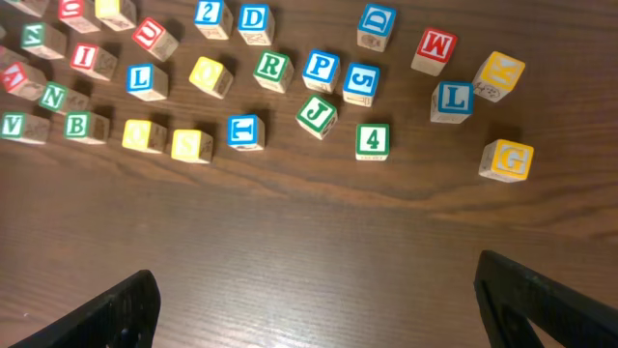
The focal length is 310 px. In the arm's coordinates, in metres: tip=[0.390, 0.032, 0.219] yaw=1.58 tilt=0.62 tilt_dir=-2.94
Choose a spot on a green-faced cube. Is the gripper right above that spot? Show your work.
Green-faced cube: at (273, 72)
Going straight down, the gripper lands at: (337, 246)
Gap right in the picture ≈ -0.060 m
Gap up in the picture ≈ 0.174 m
Picture right, in the arm's axes = (cos(yaw), sin(yaw)) = (cos(1.58), sin(1.58)) = (-0.009, 1.000)
Picture up, in the arm's axes = (-sin(yaw), cos(yaw)) = (-1.000, -0.009)
Move = gap right * picture right + gap up * picture up = -0.060 * (-0.009, 1.000) + 0.174 * (-1.000, -0.009) = (-0.173, -0.062) m
Goal = tip + move = (0.390, 0.032) + (-0.173, -0.062) = (0.217, -0.030) m
Distance to move = sqrt((-0.173)^2 + (-0.062)^2) = 0.184 m
Lined up (within 0.02 m)? 0.184 >= 0.02, so no
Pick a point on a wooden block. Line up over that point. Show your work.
Wooden block: at (436, 46)
Going straight down, the gripper lands at: (337, 246)
Gap right in the picture ≈ 0.099 m
Gap up in the picture ≈ 0.187 m
Picture right, in the arm's axes = (cos(yaw), sin(yaw)) = (cos(1.58), sin(1.58)) = (-0.009, 1.000)
Picture up, in the arm's axes = (-sin(yaw), cos(yaw)) = (-1.000, -0.009)
Move = gap right * picture right + gap up * picture up = 0.099 * (-0.009, 1.000) + 0.187 * (-1.000, -0.009) = (-0.188, 0.097) m
Goal = tip + move = (0.390, 0.032) + (-0.188, 0.097) = (0.202, 0.129) m
Distance to move = sqrt((-0.188)^2 + 0.097^2) = 0.212 m
Lined up to begin with (within 0.02 m)? 0.212 >= 0.02, so no
